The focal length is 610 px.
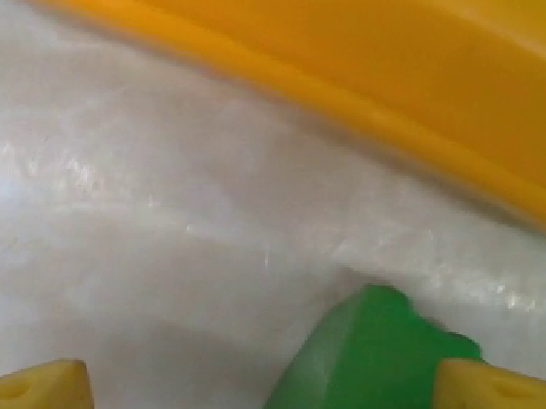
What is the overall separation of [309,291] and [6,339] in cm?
5.9

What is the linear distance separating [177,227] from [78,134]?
26mm

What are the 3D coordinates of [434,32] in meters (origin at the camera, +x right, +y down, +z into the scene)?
(0.021, -0.022, 0.076)

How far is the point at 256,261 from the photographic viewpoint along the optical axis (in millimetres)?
120

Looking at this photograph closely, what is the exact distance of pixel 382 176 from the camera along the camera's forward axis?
0.12 m

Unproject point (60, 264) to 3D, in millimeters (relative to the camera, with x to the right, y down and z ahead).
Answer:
(-41, 12, 117)

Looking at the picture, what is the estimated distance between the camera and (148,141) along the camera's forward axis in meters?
0.12

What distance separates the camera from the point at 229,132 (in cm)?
11.8

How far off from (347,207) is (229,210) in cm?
2.3

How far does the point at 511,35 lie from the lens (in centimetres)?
7.5

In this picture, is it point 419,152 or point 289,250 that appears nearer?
point 419,152

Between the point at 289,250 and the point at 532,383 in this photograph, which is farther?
the point at 289,250

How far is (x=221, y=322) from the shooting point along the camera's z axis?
0.12 m

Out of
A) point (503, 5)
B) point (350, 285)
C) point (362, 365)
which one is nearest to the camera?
point (503, 5)

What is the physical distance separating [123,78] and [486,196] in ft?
0.23

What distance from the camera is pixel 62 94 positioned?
0.12 metres

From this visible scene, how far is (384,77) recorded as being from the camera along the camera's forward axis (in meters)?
0.08

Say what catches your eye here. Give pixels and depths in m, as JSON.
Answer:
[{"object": "green brick", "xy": [367, 400], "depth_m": 0.096}, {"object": "yellow bin", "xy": [350, 49], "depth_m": 0.081}]
